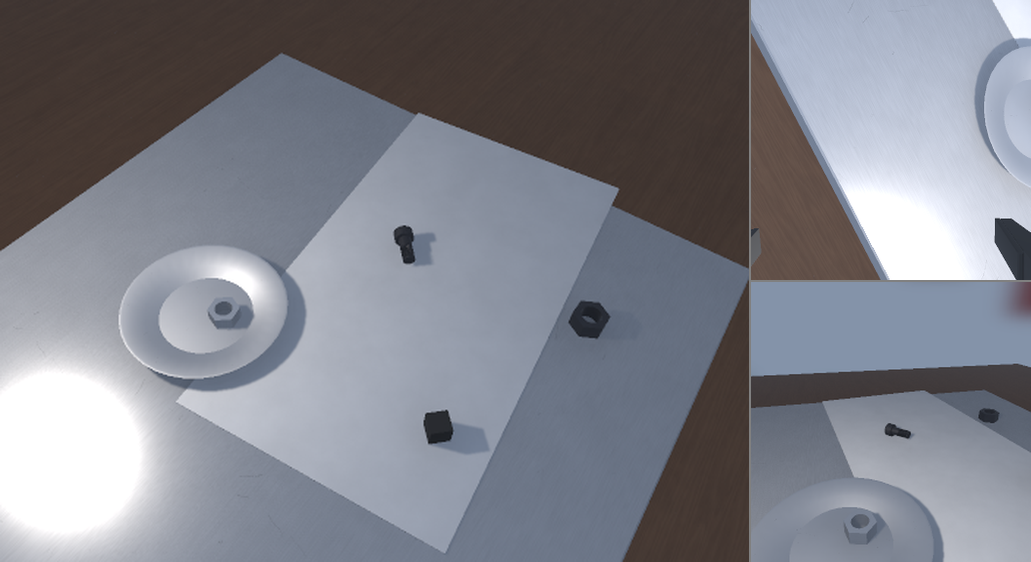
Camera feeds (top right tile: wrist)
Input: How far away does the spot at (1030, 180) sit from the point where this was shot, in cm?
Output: The spot at (1030, 180) sits about 49.8 cm away.
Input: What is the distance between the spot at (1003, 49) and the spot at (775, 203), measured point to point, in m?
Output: approx 0.944 m
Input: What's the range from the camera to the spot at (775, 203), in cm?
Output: I'd estimate 127.3 cm.
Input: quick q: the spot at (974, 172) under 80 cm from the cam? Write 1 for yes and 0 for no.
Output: 1
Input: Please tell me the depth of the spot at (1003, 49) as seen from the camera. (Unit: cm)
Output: Looks like 53.3 cm.
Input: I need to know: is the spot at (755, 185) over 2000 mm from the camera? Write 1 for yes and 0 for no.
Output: 0
